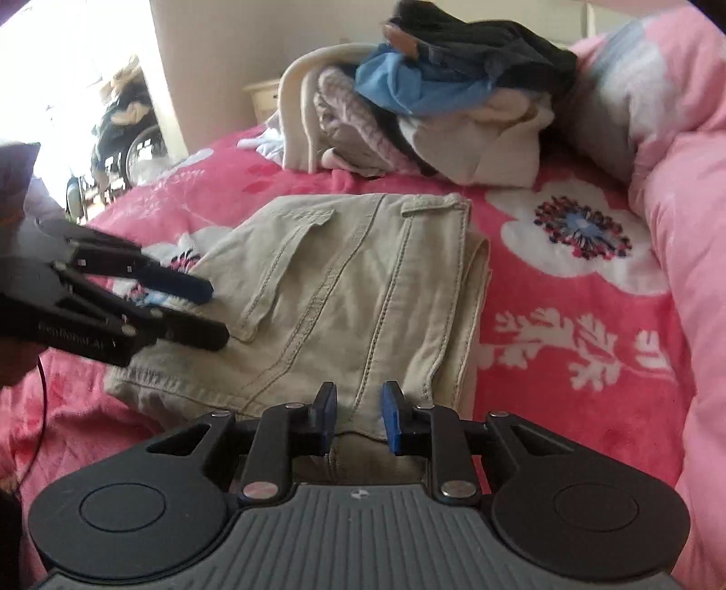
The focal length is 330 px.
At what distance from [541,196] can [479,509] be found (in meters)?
0.405

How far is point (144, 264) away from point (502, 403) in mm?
244

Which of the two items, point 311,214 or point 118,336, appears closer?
point 118,336

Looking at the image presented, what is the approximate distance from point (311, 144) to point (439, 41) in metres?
0.241

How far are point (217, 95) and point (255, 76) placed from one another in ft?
0.820

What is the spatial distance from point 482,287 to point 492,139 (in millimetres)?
258

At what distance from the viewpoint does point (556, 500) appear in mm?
49

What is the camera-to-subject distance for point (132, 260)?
189 mm

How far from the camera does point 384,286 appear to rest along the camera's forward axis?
21.3cm

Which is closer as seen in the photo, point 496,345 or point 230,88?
point 496,345

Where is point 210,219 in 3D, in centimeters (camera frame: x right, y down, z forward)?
(-20.2, -12.3, 41.5)

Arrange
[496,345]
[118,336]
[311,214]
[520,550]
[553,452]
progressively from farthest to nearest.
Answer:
[311,214]
[496,345]
[118,336]
[553,452]
[520,550]

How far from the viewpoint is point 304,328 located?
205mm

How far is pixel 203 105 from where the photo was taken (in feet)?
4.388

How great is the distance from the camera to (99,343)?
11.6cm

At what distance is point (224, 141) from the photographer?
0.701m

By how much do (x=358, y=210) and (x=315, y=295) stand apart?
8.5 cm

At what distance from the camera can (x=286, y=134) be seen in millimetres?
477

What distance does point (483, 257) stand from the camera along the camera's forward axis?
22.2 cm

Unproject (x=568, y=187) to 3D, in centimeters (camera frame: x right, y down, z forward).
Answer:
(27.9, -16.7, 37.2)

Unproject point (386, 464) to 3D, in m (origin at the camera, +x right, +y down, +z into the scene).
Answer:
(0.011, 0.063, 0.130)

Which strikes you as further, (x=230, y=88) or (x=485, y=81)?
(x=230, y=88)

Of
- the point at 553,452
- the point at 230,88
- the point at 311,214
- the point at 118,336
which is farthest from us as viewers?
the point at 230,88
